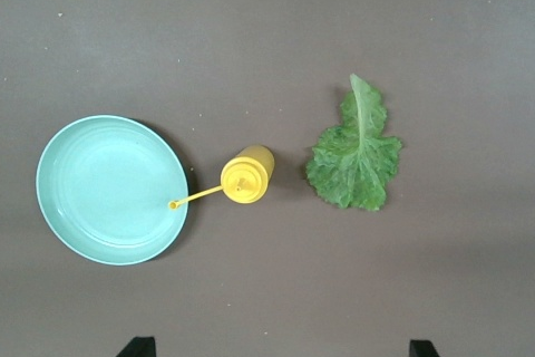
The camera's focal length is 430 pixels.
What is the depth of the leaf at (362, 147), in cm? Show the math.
Physical span ≈ 13.8 cm
Opposite edges: (333, 203), (384, 108)
Apparent span = √((384 − 333)² + (203 − 108)²) = 108 px
Distance = focal length × physical span / apparent span = 430 × 13.8 / 108 = 54.9 cm
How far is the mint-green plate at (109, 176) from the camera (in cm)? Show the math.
Physical span ≈ 19.7 cm
Opposite edges: (56, 134), (167, 245)
Apparent span = √((167 − 56)² + (245 − 134)²) = 157 px
Distance = focal length × physical span / apparent span = 430 × 19.7 / 157 = 54.0 cm
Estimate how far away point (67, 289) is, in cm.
61.2
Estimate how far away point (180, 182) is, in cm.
56.0
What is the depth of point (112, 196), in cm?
57.7
